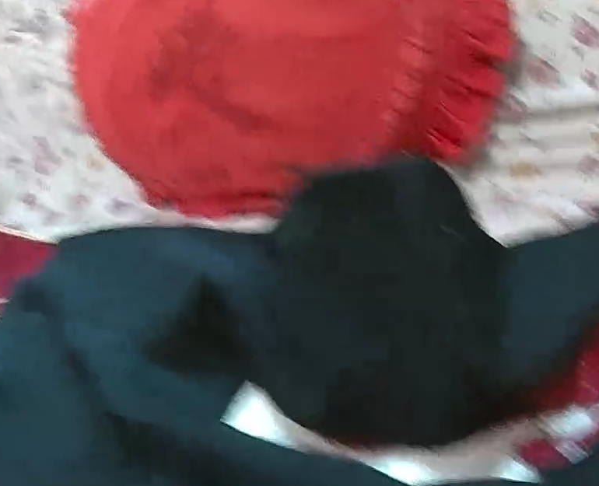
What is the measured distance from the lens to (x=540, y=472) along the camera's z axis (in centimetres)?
15.2

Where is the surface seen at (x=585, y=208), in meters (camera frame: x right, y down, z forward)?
(0.236, -0.045, 0.355)

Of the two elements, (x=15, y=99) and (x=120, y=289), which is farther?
(x=15, y=99)

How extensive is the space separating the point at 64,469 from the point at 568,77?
46.5cm

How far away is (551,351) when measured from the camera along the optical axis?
0.172 metres

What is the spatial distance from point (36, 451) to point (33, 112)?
599 millimetres

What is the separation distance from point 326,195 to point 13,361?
0.797 ft

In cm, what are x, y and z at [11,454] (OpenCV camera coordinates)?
(-16.6, 10.7, 21.7)

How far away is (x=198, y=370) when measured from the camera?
0.234 meters

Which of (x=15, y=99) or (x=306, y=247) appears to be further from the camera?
(x=15, y=99)

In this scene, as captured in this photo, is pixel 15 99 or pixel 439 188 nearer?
pixel 439 188

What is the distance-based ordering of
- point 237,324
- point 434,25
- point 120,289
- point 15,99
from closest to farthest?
point 237,324
point 120,289
point 434,25
point 15,99

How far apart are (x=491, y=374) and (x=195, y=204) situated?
0.365 metres

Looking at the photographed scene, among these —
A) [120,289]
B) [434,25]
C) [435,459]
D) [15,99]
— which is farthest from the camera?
[15,99]

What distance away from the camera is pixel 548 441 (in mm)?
162

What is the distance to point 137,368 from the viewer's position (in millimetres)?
229

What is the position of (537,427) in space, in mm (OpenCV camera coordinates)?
(99, 70, 168)

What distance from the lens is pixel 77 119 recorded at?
600 mm

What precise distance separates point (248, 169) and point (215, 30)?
0.418 ft

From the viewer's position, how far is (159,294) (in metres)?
0.259

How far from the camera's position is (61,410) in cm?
23.6

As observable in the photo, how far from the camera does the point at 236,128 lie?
400 mm

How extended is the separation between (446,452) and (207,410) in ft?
0.366
